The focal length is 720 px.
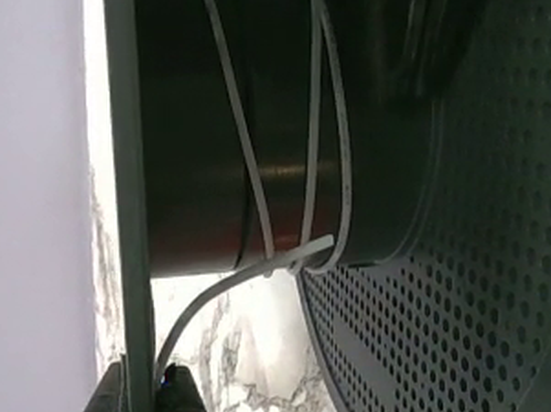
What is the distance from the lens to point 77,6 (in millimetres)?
480

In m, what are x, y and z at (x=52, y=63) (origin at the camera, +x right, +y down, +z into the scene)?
(-0.154, -0.098, 0.491)

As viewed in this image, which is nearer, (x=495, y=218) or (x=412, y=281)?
(x=495, y=218)

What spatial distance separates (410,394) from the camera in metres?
0.165

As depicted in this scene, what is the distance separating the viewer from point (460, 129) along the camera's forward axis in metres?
0.149

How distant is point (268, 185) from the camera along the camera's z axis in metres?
0.154

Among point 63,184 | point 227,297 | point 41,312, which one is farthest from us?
point 41,312

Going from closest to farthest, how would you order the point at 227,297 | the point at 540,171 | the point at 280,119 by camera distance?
1. the point at 540,171
2. the point at 280,119
3. the point at 227,297

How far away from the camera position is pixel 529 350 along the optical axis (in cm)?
12.9

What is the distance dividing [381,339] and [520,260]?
0.181 feet

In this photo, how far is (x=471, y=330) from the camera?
0.475ft

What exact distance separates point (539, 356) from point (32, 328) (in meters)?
0.529

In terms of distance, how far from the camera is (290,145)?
152 mm

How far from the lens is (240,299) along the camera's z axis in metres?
0.352

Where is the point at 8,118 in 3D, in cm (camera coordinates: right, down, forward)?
(-18.7, -6.2, 49.2)

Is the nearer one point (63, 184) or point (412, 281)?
point (412, 281)

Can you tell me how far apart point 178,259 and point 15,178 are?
0.397 m

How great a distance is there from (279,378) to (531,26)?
23.4 cm

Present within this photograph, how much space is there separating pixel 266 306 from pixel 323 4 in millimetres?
206

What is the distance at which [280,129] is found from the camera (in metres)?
0.151

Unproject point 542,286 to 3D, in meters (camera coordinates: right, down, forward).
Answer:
(0.045, 0.014, 0.128)
